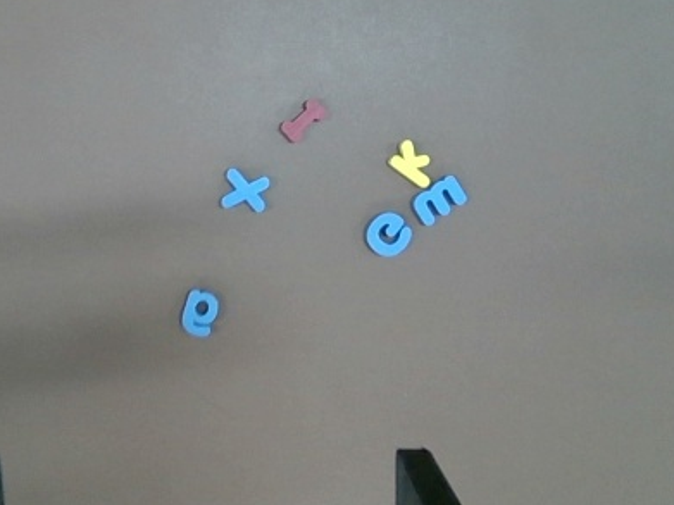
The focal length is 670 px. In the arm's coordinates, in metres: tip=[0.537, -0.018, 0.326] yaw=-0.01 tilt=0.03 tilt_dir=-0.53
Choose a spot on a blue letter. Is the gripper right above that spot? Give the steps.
Blue letter: at (388, 233)
Going straight down, the gripper lands at: (215, 241)
Error right in the picture: about 0.128 m
Error up in the picture: about 0.004 m
Picture right, in the arm's axes = (cos(yaw), sin(yaw)) = (cos(-0.01), sin(-0.01)) = (1.000, -0.010)
Picture up, in the arm's axes = (-sin(yaw), cos(yaw)) = (0.010, 1.000)
Move = error right * picture right + error up * picture up = 0.128 * (1.000, -0.010) + 0.004 * (0.010, 1.000) = (0.128, 0.003) m
Goal = tip + move = (0.537, -0.018) + (0.128, 0.003) = (0.665, -0.015) m
Length of the move = sqrt(0.128^2 + 0.003^2) = 0.128 m
Lined up (within 0.02 m)? 0.128 >= 0.02, so no
